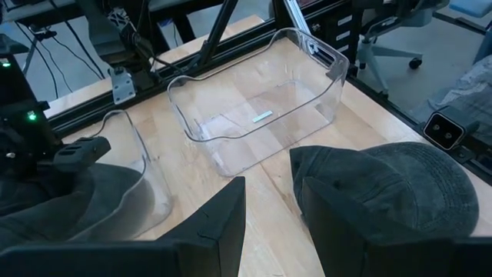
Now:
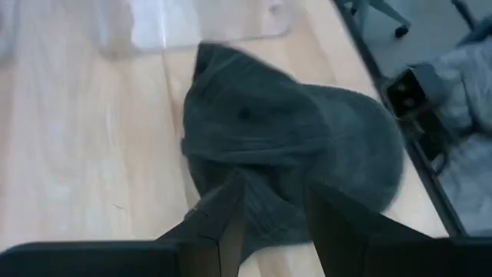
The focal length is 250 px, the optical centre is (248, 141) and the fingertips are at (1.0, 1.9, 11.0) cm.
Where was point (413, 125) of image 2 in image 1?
[462, 148]
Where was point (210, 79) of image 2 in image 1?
[308, 170]
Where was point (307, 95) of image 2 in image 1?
[374, 158]
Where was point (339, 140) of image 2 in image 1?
[410, 180]
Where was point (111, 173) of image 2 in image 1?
[263, 254]
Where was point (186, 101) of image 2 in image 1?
[295, 189]
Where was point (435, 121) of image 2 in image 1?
[477, 142]
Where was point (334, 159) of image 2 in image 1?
[413, 195]
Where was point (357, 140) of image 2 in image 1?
[422, 176]
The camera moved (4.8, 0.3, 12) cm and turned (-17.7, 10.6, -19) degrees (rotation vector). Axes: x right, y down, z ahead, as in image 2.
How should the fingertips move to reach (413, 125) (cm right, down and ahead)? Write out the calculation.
Match in image 1: (462, 148)
Lens distortion: small
Without the rotation = (462, 148) rotated by (17.7, -10.6, 19) degrees = (392, 129)
Shift in x = 392 - 413 = -21 px
Pixels from centre = 392 - 248 = 144 px
Depth = (focal length * move right - pixels from centre * move ahead) / shift = (250 * 4.8 - 144 * 12) / (-21) = (1200 - 1728) / (-21) = -528 / (-21) = 25.1 cm
Right of the camera ≈ 16.8 cm
Down from the camera ≈ -1.6 cm
Offset = (right, down, depth) - fingertips = (16.8, -1.6, 25.1) - (1.0, 1.9, 11.0) = (15.8, -3.5, 14.1) cm
Would the fingertips close on that exact spot? no
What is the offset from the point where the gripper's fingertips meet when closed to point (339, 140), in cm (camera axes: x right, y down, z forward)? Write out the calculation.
Match in image 1: (410, 180)
Lens distortion: small
Without the rotation = (410, 180) rotated by (17.7, -10.6, 19) degrees = (341, 141)
Shift in x = 341 - 339 = 2 px, too small to triangulate
Estimated depth ≈ 20.7 cm
Right of the camera = (x - centre x) * depth / focal length = (339 - 248) * 20.7 / 250 = 7.5 cm
Down from the camera = (y - centre y) * depth / focal length = (140 - 141) * 20.7 / 250 = -0.1 cm
Offset = (right, down, depth) - fingertips = (7.5, -0.1, 20.7) - (1.0, 1.9, 11.0) = (6.5, -2.0, 9.7) cm
Would the fingertips close on that exact spot? no
